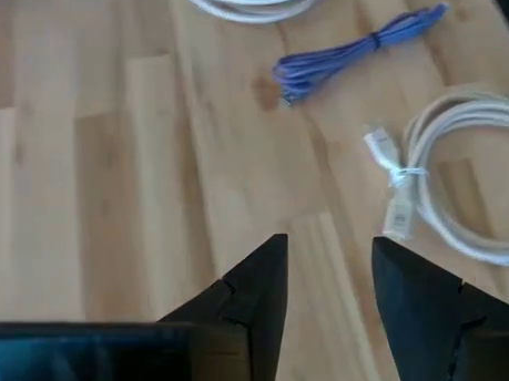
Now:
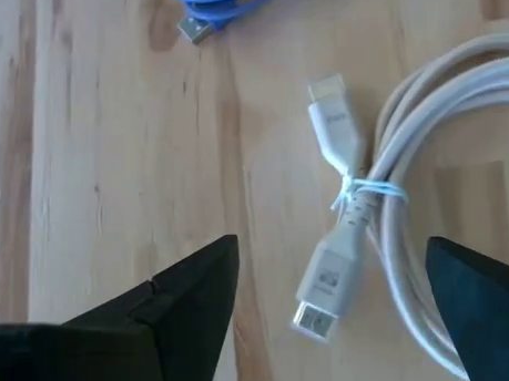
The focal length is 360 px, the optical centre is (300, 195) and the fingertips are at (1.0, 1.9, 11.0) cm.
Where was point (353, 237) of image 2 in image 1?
[409, 196]
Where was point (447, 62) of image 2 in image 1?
[433, 108]
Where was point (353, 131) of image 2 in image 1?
[392, 145]
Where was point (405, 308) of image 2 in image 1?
[445, 230]
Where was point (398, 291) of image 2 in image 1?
[438, 222]
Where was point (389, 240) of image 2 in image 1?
[427, 196]
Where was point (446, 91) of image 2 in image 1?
[438, 121]
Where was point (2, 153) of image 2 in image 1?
[180, 179]
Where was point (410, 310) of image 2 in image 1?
[448, 230]
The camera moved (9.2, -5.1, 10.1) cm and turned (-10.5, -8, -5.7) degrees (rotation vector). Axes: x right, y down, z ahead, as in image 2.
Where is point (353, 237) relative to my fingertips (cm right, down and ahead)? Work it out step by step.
Same point in image 1: (409, 196)
Lens distortion: small
Corrected for the turn = (409, 196) rotated by (10.5, 8, 5.7) degrees = (471, 142)
Shift in x = 471 - 353 = 118 px
Pixels from centre = 471 - 300 = 171 px
Depth = (focal length * move right - pixels from centre * move ahead) / shift = (360 * 9.2 - 171 * 10.1) / 118 = (3312 - 1727.1) / 118 = 1584.9 / 118 = 13.4 cm
Right of the camera = (x - centre x) * depth / focal length = (353 - 300) * 13.4 / 360 = 2.0 cm
Down from the camera = (y - centre y) * depth / focal length = (237 - 195) * 13.4 / 360 = 1.6 cm
From the fingertips = (right, down, depth) - fingertips = (2.0, 1.6, 13.4) - (1.0, 1.9, 11.0) = (1.0, -0.3, 2.4) cm
Is that point where the fingertips would close? no
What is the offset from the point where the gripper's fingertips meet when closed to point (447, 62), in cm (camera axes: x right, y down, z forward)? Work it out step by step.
Same point in image 1: (433, 108)
Lens distortion: small
Corrected for the turn = (433, 108) rotated by (10.5, 8, 5.7) degrees = (518, 44)
Shift in x = 518 - 447 = 71 px
Pixels from centre = 518 - 300 = 218 px
Depth = (focal length * move right - pixels from centre * move ahead) / shift = (360 * 9.2 - 218 * 10.1) / 71 = (3312 - 2201.8) / 71 = 1110.2 / 71 = 15.6 cm
Right of the camera = (x - centre x) * depth / focal length = (447 - 300) * 15.6 / 360 = 6.4 cm
Down from the camera = (y - centre y) * depth / focal length = (62 - 195) * 15.6 / 360 = -5.8 cm
From the fingertips = (right, down, depth) - fingertips = (6.4, -5.8, 15.6) - (1.0, 1.9, 11.0) = (5.4, -7.7, 4.6) cm
Is that point where the fingertips would close? no
